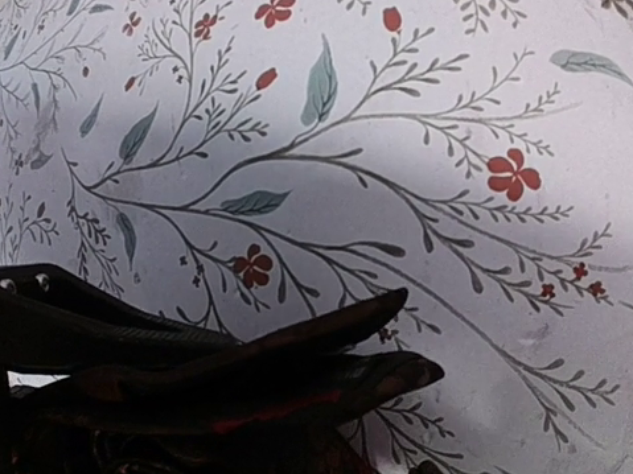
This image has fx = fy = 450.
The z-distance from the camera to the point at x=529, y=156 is 0.110 m.
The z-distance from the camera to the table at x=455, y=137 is 0.120 m.
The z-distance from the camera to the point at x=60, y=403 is 0.093 m.
